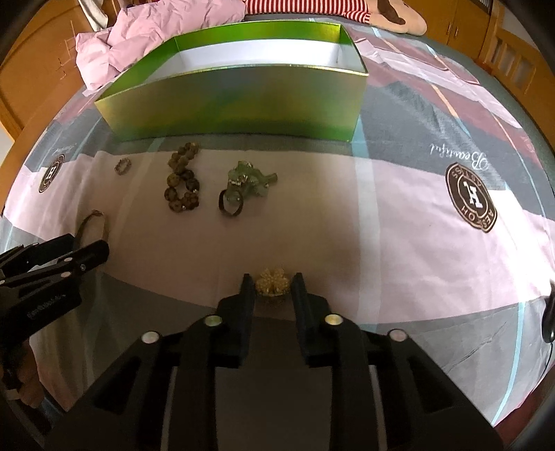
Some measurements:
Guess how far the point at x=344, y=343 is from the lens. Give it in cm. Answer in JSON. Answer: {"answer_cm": 6.3}
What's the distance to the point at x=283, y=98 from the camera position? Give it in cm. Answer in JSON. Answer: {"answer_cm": 14.7}
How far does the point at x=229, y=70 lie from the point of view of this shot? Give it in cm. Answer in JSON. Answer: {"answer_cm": 12.5}
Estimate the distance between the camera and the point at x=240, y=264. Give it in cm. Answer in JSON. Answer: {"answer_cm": 13.7}
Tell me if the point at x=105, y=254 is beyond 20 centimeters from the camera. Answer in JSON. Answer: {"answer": false}
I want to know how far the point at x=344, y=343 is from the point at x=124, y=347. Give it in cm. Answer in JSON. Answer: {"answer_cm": 15.3}
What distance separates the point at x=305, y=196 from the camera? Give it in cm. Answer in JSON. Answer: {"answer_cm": 15.5}
